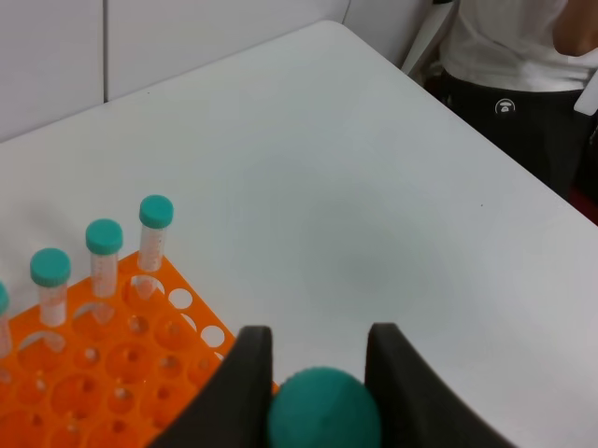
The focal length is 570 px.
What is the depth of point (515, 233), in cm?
52.2
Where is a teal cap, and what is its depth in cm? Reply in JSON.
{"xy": [323, 411], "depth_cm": 9.3}
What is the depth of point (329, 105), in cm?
57.3
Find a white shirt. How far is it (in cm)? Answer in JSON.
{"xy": [524, 56], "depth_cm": 71.1}
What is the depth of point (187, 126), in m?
0.501
